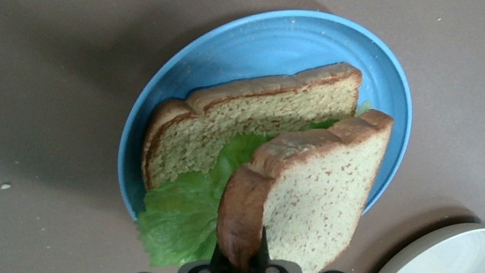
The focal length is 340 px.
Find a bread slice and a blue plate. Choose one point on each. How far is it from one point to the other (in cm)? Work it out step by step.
Bread slice: pixel (188, 130), depth ≈ 19.5 cm
Blue plate: pixel (276, 42), depth ≈ 20.4 cm
Difference across the image ≈ 7.3 cm
Depth difference = 20.4 - 19.5 = 0.9 cm
Straight-line distance = √(difference across the image² + depth difference²) = √(7.3² + 0.9²) = 7.4 cm
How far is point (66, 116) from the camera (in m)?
0.194
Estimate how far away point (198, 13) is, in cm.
18.8
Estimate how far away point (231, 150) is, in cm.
19.8
